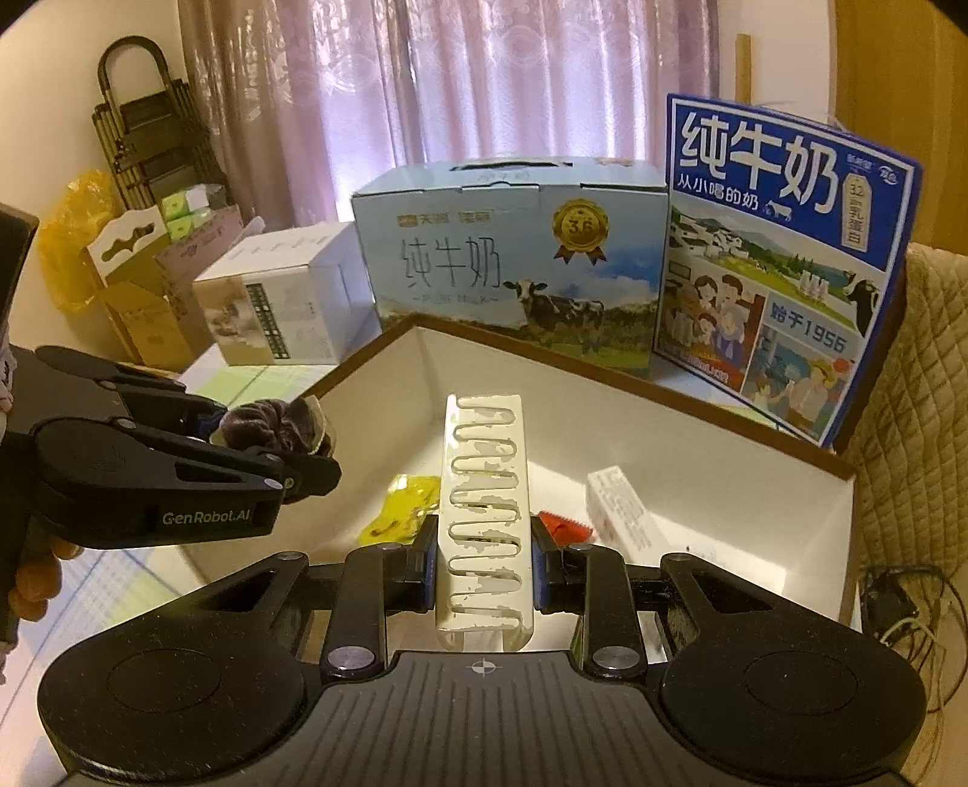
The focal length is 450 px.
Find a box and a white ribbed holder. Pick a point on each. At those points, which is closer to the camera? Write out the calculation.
Box: pixel (546, 252), depth: about 36.6 cm
White ribbed holder: pixel (485, 591), depth: about 10.9 cm
Depths: 10.9 < 36.6
Closer: white ribbed holder
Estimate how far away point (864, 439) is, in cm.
39.6
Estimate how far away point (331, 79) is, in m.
1.103
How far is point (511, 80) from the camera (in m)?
1.015
